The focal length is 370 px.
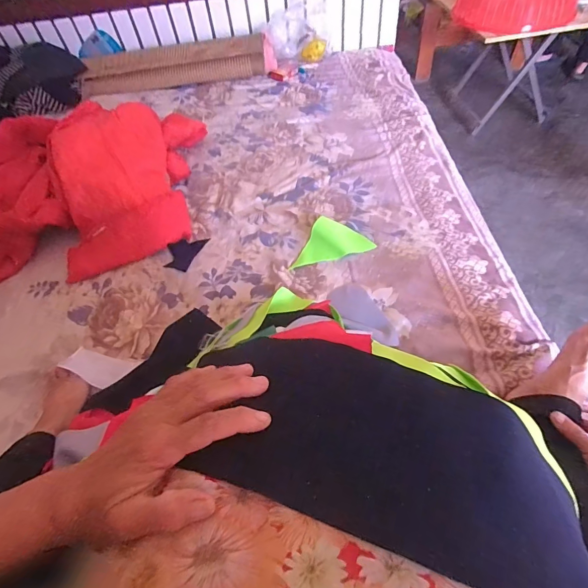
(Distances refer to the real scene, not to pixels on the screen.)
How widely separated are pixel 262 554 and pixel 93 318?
64.9 centimetres

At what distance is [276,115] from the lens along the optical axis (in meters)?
1.166

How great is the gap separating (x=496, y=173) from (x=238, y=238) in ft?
5.170

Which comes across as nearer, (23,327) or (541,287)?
(23,327)

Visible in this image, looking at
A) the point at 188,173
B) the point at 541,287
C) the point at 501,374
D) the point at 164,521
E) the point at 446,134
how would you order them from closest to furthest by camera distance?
the point at 164,521, the point at 501,374, the point at 188,173, the point at 541,287, the point at 446,134

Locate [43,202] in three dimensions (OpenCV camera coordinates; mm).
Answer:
(-536, -197, 812)

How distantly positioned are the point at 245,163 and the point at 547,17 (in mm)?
1526

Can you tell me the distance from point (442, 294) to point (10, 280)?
90.4 centimetres

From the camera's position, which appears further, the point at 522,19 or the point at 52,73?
the point at 522,19

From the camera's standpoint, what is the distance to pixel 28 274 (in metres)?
0.820

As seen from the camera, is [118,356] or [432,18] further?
[432,18]

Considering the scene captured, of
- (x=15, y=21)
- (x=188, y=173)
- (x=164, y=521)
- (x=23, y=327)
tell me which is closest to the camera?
(x=164, y=521)

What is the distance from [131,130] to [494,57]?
2057mm

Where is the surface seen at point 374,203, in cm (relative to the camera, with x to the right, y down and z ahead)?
(19.7, -22.0, 91.1)

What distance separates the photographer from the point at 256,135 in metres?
1.113

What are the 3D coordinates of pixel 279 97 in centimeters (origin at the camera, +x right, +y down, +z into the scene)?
(-4.6, -63.9, 122.1)

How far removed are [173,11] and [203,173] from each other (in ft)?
2.159

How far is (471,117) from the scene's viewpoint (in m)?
2.011

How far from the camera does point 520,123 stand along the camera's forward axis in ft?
6.498

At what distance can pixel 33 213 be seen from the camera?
80.0 centimetres

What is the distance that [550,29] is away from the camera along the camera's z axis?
1.605m

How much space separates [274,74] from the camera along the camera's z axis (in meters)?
1.283

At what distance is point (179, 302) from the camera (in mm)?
763
